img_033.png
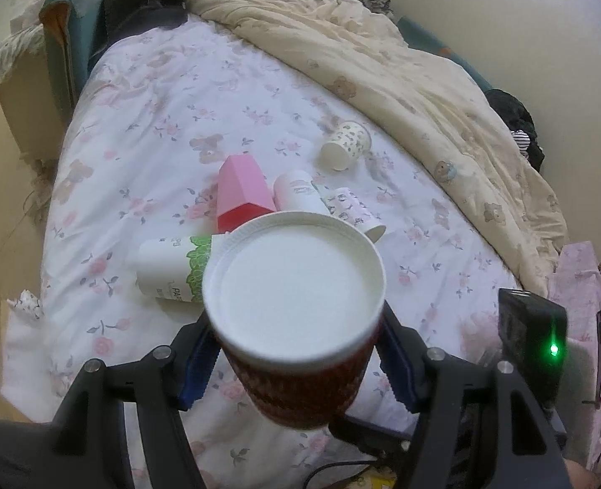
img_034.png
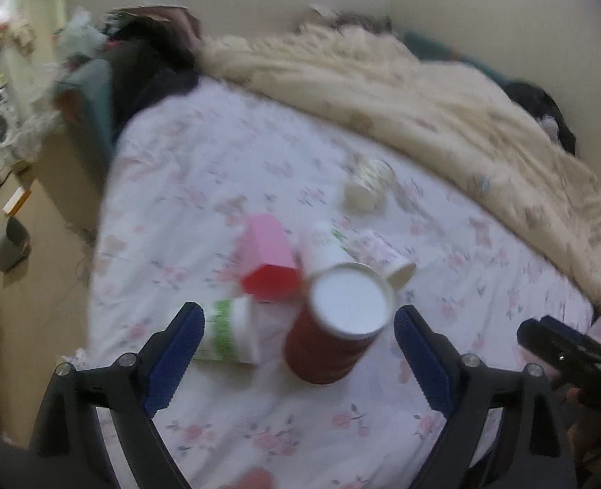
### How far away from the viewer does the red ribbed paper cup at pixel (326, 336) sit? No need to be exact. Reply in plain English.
Judging by eye, the red ribbed paper cup at pixel (326, 336) is 0.17 m from the camera.

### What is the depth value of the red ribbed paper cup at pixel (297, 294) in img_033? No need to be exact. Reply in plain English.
Measured from the camera, the red ribbed paper cup at pixel (297, 294) in img_033 is 0.08 m away.

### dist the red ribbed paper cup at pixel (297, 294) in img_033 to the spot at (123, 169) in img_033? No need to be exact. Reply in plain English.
The actual distance between the red ribbed paper cup at pixel (297, 294) in img_033 and the spot at (123, 169) in img_033 is close to 0.30 m.

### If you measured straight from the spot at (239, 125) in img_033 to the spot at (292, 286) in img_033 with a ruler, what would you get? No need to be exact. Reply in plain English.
The real-world distance between the spot at (239, 125) in img_033 and the spot at (292, 286) in img_033 is approximately 0.38 m.

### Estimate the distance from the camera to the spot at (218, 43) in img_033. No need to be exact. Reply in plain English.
The photo places the spot at (218, 43) in img_033 at a depth of 0.48 m.

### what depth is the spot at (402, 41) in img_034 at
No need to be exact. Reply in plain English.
The distance from the camera to the spot at (402, 41) in img_034 is 1.12 m.

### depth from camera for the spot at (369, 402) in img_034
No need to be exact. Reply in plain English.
In camera coordinates, the spot at (369, 402) in img_034 has a depth of 0.23 m.

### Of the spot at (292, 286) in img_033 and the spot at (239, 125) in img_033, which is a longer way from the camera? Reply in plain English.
As for the spot at (292, 286) in img_033 and the spot at (239, 125) in img_033, the farther away is the spot at (239, 125) in img_033.

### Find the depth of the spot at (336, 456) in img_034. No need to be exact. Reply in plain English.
The photo places the spot at (336, 456) in img_034 at a depth of 0.19 m.

